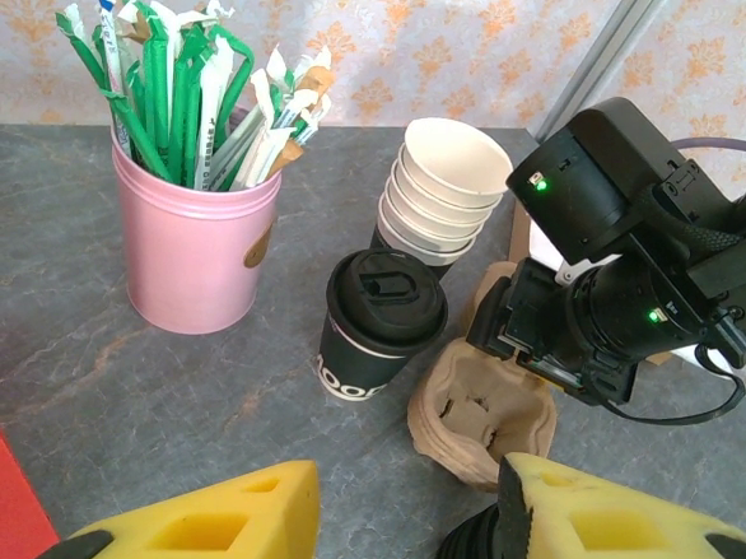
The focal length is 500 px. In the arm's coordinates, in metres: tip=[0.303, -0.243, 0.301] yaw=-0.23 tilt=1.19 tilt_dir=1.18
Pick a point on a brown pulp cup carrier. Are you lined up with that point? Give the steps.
Brown pulp cup carrier: pixel (486, 417)
Spot straight below the gripper: below the image
Error right in the image ≈ 0.168 m
Error up in the image ≈ 0.161 m
Image right, in the arm's axes = (cos(yaw), sin(yaw)) = (cos(-0.23), sin(-0.23)) = (0.974, -0.228)
Image up, in the arm's axes = (-sin(yaw), cos(yaw)) = (0.228, 0.974)
Move = error right · image right + error up · image up = 0.168 · (0.974, -0.228) + 0.161 · (0.228, 0.974) = (0.200, 0.119) m
Target = tip + move = (0.303, -0.243) + (0.200, 0.119) = (0.503, -0.124) m
Distance to move = √(0.200² + 0.119²) = 0.233 m
Lined up (within 0.02 m)? 0.233 ≥ 0.02, so no
